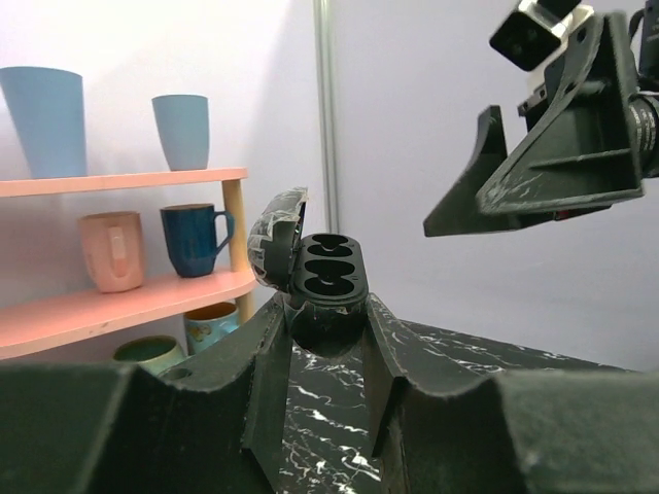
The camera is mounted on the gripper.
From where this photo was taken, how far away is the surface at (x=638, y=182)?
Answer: 20.0 centimetres
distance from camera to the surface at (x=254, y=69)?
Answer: 85.7 centimetres
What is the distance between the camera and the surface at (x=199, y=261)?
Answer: 63.3 centimetres
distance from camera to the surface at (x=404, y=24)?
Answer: 85.3 centimetres
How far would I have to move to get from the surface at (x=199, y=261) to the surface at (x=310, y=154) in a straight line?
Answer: 48.4 centimetres
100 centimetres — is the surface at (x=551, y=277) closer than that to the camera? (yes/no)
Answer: yes
